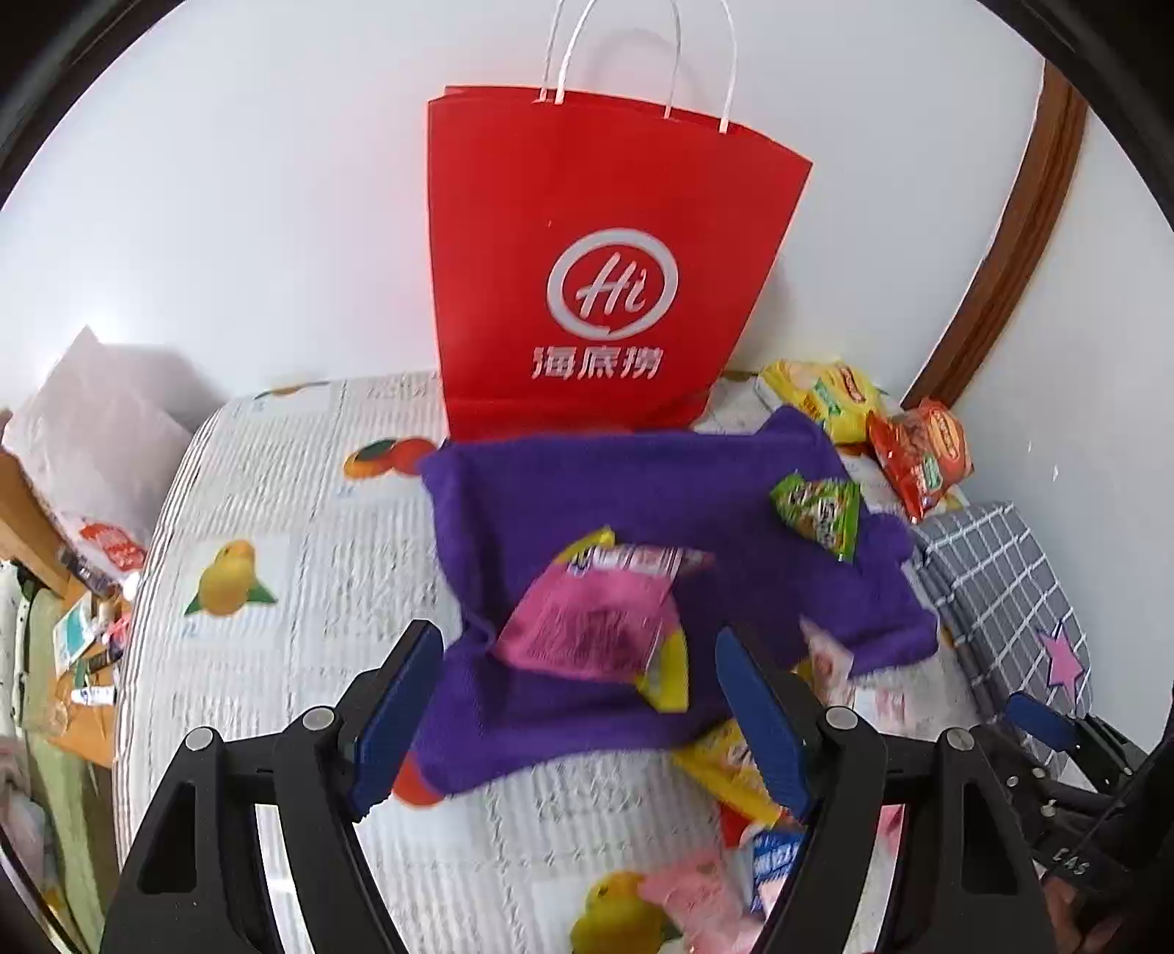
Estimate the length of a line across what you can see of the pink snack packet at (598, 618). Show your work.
Physical size: about 7.5 cm
Endpoints: (594, 679), (603, 545)
Apparent size = sqrt((603 - 594)^2 + (679 - 545)^2) = 134 px
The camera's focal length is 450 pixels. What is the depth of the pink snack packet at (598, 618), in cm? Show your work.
Depth = focal length * physical size / apparent size = 450 * 7.5 / 134 = 25.2 cm
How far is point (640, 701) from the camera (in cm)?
23.3
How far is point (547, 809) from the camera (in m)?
0.21
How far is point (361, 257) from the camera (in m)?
0.31
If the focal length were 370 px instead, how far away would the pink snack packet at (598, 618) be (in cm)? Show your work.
Depth = focal length * physical size / apparent size = 370 * 7.5 / 134 = 20.7 cm
